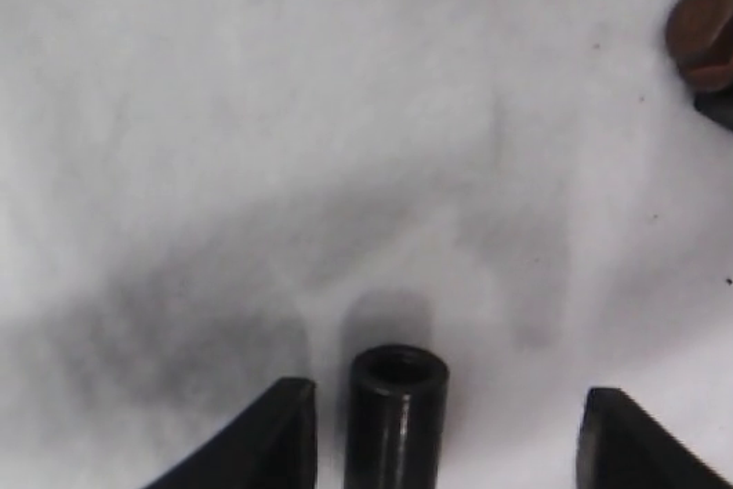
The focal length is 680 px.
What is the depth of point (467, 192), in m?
0.12
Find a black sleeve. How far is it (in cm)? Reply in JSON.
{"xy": [396, 448], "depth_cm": 11.1}
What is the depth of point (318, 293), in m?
0.11
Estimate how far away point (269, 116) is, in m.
0.10
